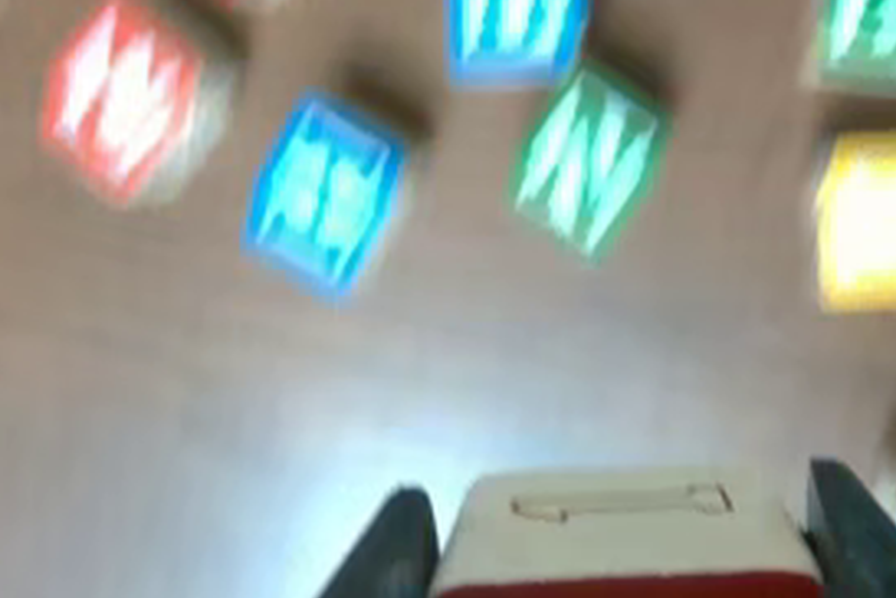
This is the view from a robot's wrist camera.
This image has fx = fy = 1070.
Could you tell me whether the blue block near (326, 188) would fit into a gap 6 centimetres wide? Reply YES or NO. YES
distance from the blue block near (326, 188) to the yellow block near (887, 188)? ~13.5 centimetres
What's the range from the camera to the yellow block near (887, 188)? ~25.3 centimetres
